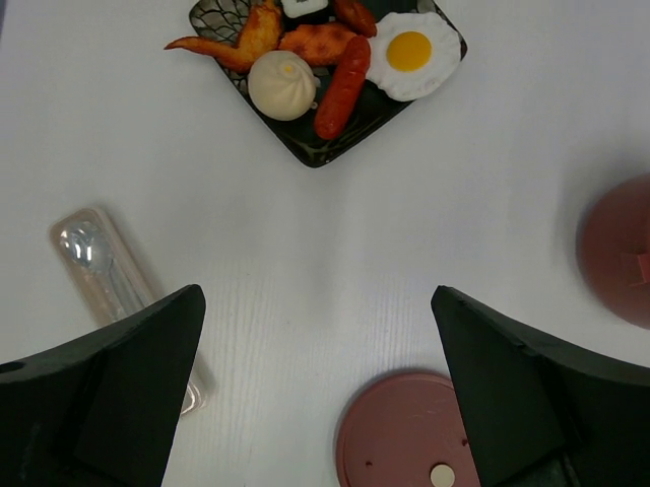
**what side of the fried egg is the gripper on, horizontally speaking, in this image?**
Left

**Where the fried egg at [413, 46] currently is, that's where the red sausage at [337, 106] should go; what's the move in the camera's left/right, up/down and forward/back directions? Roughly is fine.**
7cm to the right, 6cm up and 1cm forward

